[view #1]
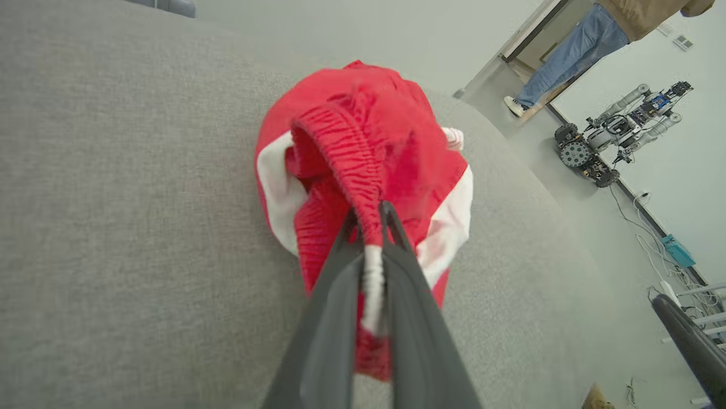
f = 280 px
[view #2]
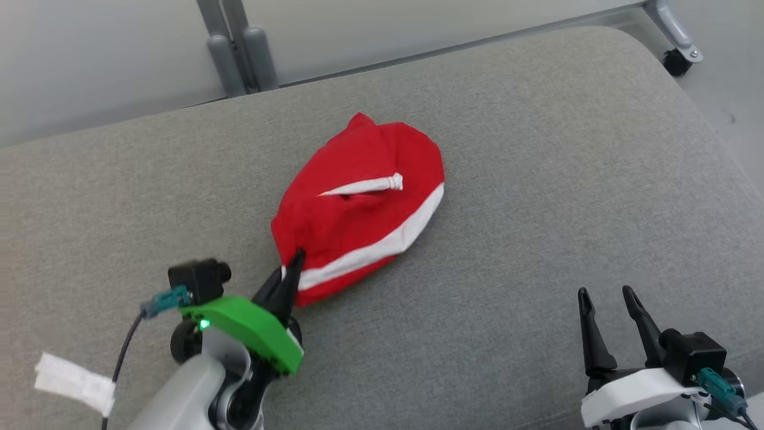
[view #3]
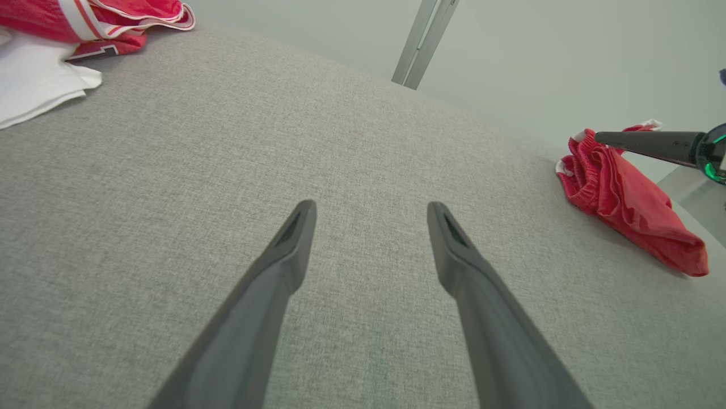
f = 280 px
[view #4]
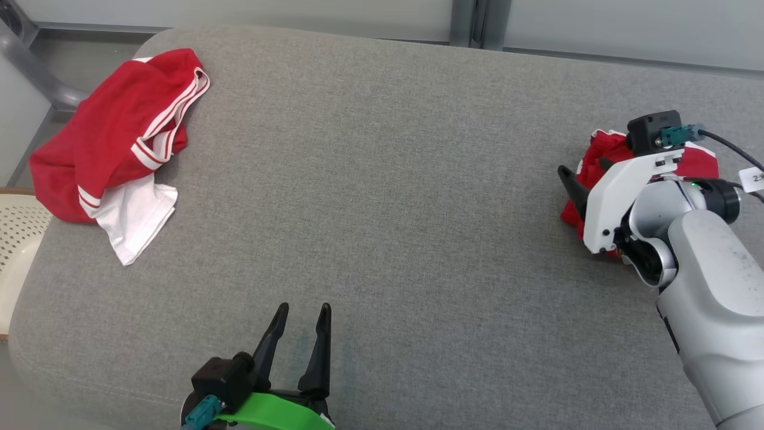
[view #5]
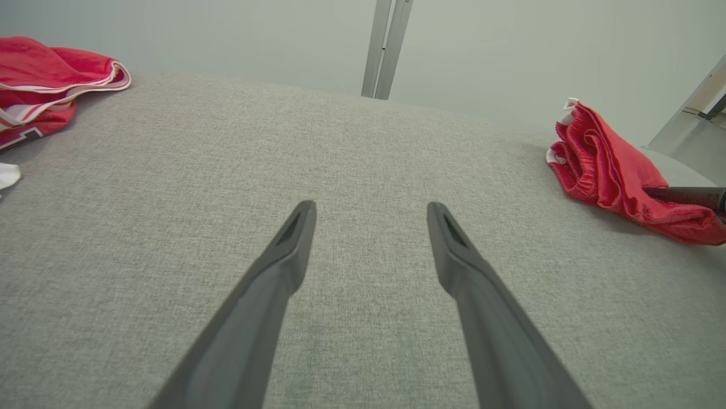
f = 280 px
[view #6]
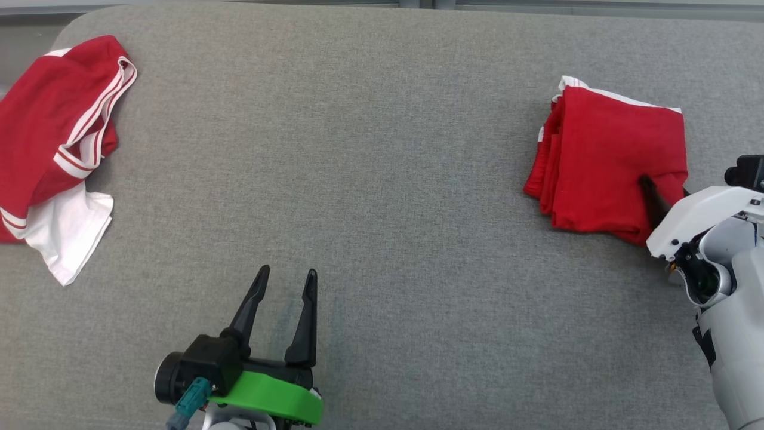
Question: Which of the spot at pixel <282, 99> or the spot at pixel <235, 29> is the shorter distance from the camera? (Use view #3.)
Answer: the spot at pixel <282, 99>

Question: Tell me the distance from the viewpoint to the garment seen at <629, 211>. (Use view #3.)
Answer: about 26.4cm

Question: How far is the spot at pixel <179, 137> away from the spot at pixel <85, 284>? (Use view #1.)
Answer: about 9.3cm

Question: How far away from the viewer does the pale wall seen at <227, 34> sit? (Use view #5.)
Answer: about 61.5cm

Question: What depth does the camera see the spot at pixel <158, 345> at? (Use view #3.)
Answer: about 12.3cm

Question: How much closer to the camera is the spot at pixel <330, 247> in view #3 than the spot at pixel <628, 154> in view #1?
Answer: 200.5cm

